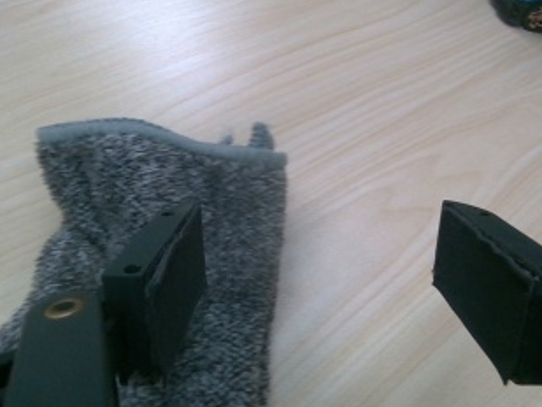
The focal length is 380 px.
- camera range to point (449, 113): 0.227 meters
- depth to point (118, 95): 0.217 meters
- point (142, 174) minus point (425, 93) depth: -0.114 meters
